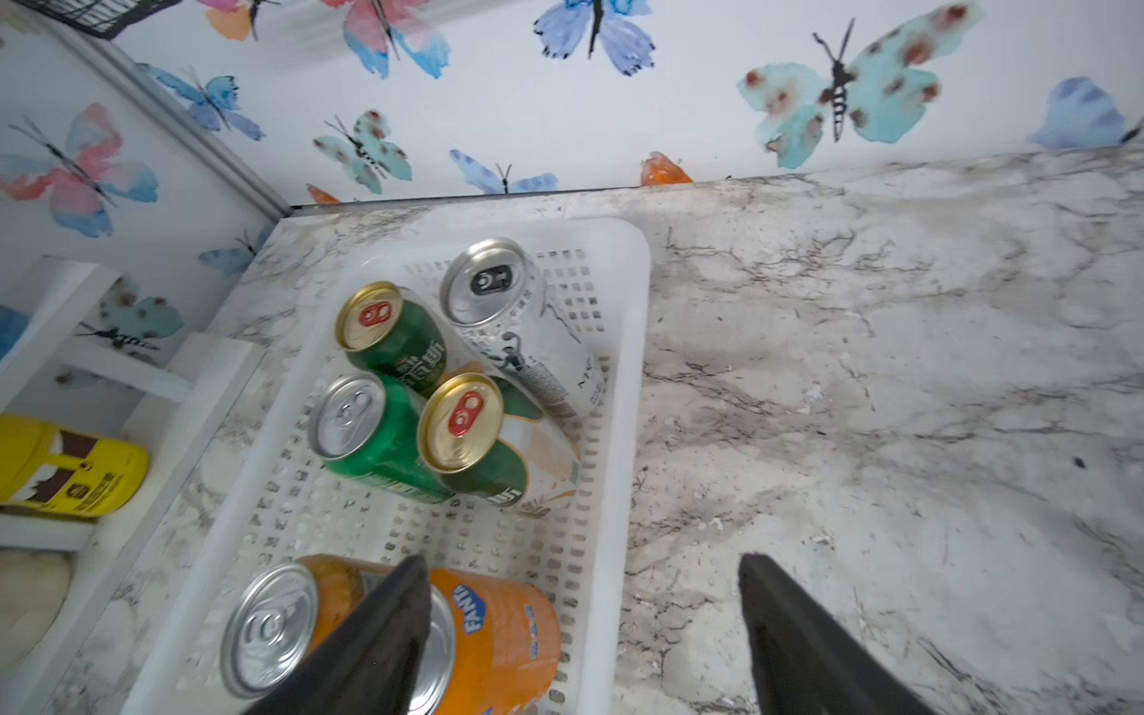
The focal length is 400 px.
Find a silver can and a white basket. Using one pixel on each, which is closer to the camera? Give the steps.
Silver can: at (502, 308), depth ≈ 20.5 cm
White basket: at (295, 512), depth ≈ 28.2 cm
Compare the depths: 20.5 < 28.2
Answer: silver can
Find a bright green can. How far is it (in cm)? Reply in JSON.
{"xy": [367, 410], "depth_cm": 24.5}
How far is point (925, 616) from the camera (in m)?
0.217
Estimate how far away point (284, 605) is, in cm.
19.4
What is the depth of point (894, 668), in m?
0.211
